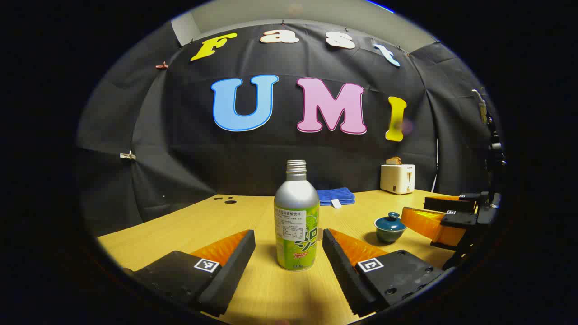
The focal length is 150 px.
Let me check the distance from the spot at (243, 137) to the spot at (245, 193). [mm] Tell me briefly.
Around 310 millimetres, point to point.
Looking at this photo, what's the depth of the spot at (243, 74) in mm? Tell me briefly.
Estimated at 558 millimetres.
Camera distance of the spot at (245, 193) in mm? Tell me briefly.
Its depth is about 691 millimetres.
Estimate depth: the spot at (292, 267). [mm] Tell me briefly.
173 millimetres or so.
